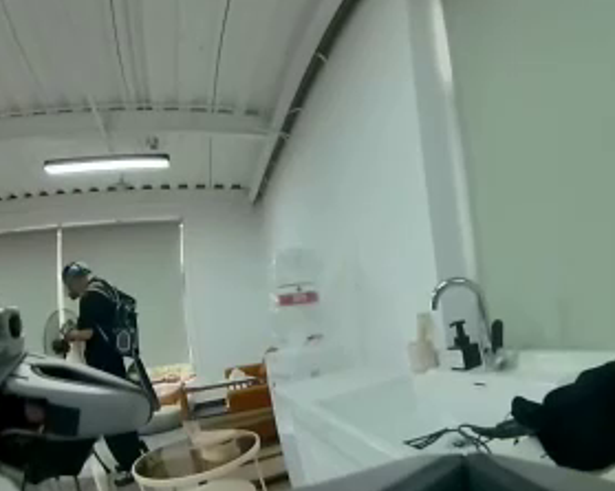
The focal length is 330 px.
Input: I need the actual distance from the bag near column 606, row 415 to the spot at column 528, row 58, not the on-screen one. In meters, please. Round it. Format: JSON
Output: {"estimate_m": 1.1}
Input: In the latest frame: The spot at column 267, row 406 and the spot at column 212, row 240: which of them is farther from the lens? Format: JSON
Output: {"estimate": "spot at column 212, row 240"}
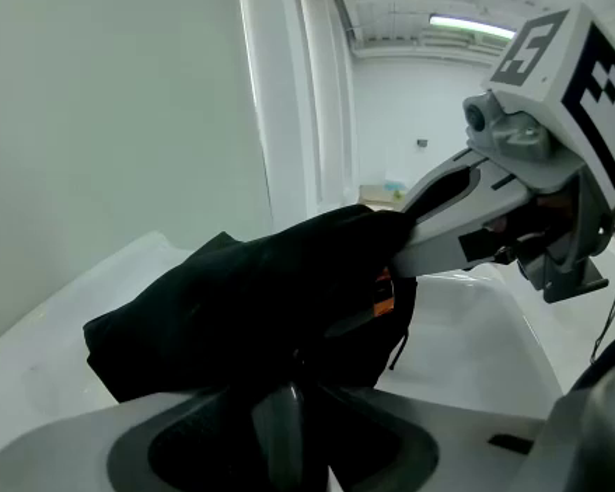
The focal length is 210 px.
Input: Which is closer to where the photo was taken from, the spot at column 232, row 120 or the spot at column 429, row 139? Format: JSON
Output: {"estimate": "spot at column 232, row 120"}
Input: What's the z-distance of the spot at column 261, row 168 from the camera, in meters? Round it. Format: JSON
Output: {"estimate_m": 1.0}
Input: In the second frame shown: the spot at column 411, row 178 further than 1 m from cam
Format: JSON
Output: {"estimate": true}
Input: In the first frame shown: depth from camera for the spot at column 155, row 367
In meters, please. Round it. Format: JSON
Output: {"estimate_m": 4.6}
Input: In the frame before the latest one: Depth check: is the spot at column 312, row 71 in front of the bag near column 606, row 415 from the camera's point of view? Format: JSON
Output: {"estimate": false}
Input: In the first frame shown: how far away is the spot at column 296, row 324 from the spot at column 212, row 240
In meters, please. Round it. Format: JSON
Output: {"estimate_m": 3.4}
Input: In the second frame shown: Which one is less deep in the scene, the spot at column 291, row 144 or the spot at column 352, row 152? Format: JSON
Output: {"estimate": "spot at column 291, row 144"}
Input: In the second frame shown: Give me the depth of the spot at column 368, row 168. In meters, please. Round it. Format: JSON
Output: {"estimate_m": 3.5}
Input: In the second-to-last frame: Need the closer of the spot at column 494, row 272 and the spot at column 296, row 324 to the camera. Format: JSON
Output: {"estimate": "spot at column 494, row 272"}
